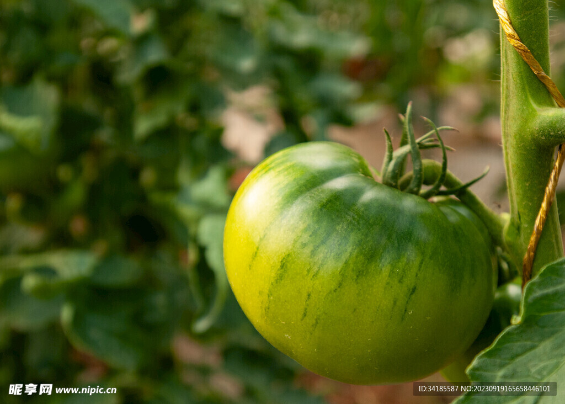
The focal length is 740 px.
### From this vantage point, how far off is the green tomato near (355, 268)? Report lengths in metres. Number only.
0.196

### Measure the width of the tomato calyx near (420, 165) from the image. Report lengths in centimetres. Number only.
2.9

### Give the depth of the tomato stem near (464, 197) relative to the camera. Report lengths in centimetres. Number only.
22.1

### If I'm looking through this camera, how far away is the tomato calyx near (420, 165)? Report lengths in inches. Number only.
8.4

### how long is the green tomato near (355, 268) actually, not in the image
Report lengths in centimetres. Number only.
7.6

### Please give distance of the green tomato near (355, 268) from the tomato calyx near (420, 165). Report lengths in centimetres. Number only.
3.9

